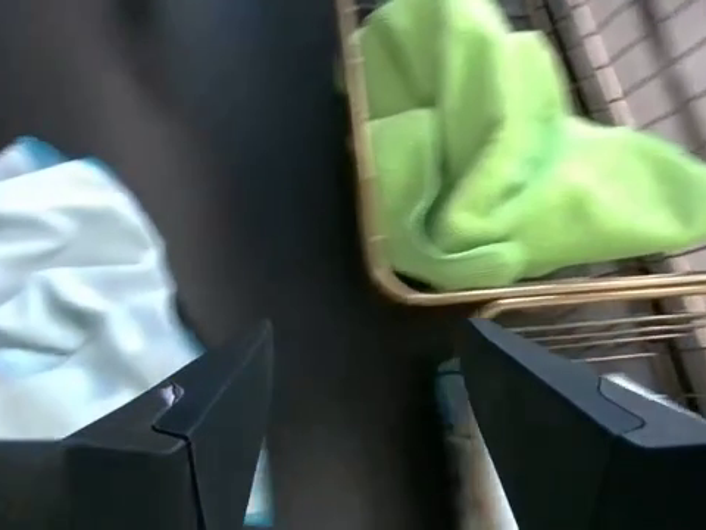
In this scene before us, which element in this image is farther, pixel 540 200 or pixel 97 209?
pixel 97 209

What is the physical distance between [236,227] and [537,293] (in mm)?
194

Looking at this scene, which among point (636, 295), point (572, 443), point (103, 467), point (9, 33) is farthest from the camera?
point (9, 33)

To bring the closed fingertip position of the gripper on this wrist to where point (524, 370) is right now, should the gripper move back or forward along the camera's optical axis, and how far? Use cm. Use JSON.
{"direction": "back", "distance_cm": 2.9}

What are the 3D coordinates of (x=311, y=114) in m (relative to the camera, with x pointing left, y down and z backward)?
(0.031, -0.109, -0.345)

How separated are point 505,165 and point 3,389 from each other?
0.265m

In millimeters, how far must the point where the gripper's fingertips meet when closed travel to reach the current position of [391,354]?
204

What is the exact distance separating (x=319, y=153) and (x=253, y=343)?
268 mm

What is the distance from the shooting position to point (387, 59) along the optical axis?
27.4 centimetres

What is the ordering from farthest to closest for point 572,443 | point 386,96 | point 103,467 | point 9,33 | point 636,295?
1. point 9,33
2. point 386,96
3. point 636,295
4. point 572,443
5. point 103,467

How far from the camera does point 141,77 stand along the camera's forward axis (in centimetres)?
33.0

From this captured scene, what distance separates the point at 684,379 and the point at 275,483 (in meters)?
0.284

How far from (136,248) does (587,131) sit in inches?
10.73

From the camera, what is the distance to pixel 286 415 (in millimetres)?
288

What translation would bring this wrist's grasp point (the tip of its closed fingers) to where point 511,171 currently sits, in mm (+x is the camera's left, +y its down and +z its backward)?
(-70, -64, -124)

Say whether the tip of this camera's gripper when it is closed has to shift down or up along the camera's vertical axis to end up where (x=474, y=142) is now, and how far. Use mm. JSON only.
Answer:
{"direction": "up", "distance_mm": 79}

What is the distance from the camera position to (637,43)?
0.353m

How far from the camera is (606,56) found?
0.376 m

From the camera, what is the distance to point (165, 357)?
240 mm

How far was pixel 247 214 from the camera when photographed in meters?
0.317

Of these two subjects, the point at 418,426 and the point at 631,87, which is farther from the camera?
the point at 631,87

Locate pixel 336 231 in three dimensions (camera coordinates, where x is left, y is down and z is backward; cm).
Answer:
(1.2, -2.3, -32.5)

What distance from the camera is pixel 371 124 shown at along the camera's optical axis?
0.810 ft

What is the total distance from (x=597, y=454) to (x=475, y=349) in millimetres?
37

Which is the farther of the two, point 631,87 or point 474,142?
point 631,87

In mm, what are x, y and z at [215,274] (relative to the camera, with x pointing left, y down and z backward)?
(88, 6, -303)

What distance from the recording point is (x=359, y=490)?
284mm
